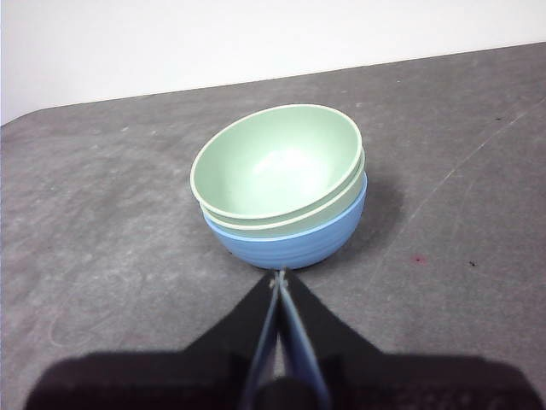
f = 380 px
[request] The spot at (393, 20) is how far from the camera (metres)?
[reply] Approx. 0.675 metres
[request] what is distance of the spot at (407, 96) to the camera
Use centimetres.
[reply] Approx. 56.1 centimetres
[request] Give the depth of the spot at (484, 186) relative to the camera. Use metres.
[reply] Approx. 0.353 metres
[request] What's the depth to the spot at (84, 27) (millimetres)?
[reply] Approx. 823 millimetres
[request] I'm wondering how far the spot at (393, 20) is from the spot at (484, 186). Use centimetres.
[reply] Approx. 44.2 centimetres
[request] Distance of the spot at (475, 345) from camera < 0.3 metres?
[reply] Yes
